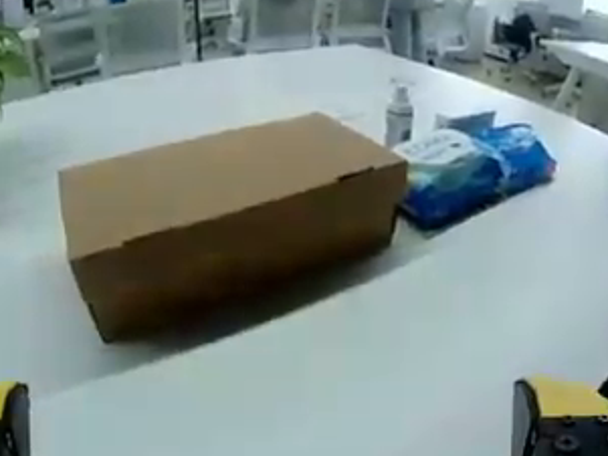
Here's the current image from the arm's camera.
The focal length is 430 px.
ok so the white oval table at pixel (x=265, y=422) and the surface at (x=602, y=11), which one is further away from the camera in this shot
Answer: surface at (x=602, y=11)
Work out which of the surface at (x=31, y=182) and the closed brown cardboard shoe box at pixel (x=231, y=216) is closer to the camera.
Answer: closed brown cardboard shoe box at pixel (x=231, y=216)
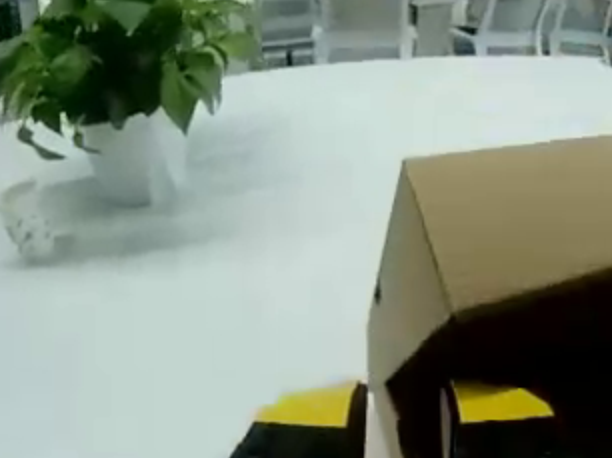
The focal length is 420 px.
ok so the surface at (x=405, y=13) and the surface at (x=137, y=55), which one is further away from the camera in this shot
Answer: surface at (x=405, y=13)
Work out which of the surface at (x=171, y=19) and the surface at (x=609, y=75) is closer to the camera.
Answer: surface at (x=171, y=19)
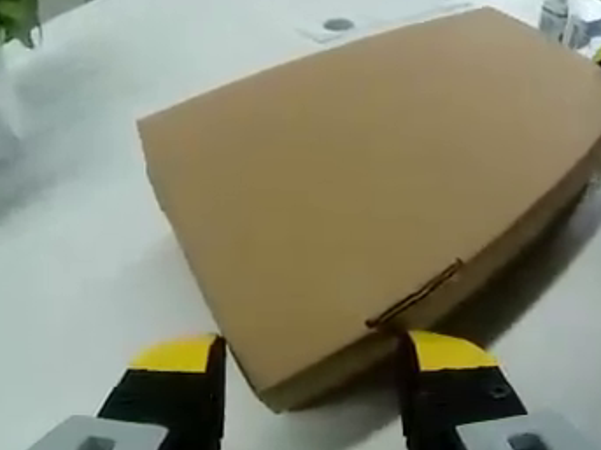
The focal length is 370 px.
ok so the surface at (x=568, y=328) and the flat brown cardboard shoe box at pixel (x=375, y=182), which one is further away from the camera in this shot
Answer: surface at (x=568, y=328)
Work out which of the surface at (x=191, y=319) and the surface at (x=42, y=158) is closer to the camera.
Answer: surface at (x=191, y=319)
